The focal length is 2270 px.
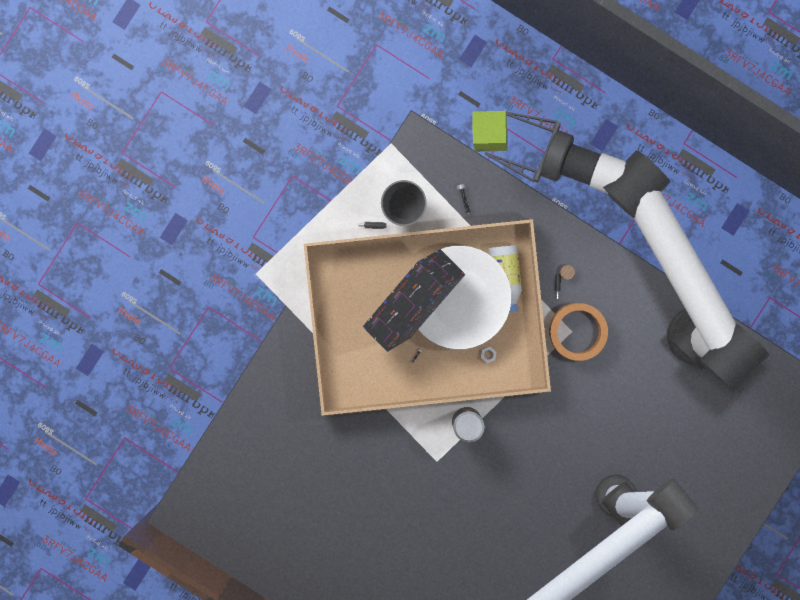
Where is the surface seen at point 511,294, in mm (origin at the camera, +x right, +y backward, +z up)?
(195, -3957, 10)

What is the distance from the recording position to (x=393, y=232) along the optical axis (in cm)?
400.6

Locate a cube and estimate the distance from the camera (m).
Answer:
(490, 131), 3.783 m

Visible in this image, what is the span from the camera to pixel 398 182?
389.8cm

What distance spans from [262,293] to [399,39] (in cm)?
59.6

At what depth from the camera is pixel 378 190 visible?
400.5cm

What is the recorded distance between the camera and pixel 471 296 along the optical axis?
396.9 cm

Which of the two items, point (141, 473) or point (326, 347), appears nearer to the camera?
point (326, 347)

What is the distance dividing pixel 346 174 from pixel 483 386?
83.3 centimetres

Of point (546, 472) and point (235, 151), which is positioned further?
point (235, 151)

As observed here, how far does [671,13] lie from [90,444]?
4.906 feet

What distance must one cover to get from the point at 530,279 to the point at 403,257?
0.228 meters

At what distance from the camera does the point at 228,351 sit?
15.389 ft

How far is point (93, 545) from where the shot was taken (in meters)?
4.698

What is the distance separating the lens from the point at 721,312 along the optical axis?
371.7 centimetres

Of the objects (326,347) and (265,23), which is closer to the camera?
(326,347)

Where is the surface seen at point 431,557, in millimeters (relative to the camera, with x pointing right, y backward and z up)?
(56, -4017, -456)

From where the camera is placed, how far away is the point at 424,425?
4.012 m
